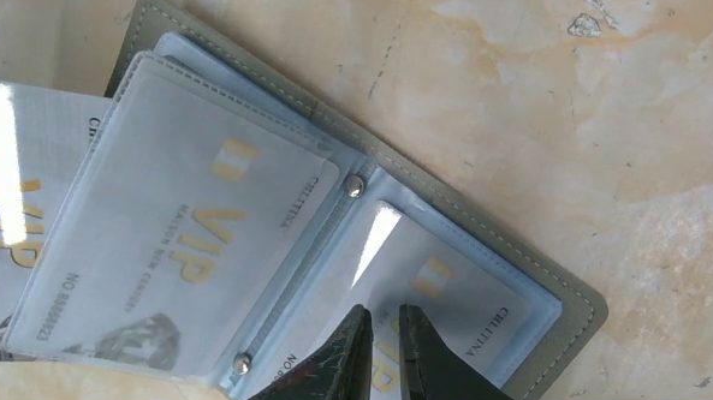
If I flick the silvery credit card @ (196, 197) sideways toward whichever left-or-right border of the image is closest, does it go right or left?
Left.
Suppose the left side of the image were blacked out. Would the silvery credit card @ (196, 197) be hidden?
Yes.
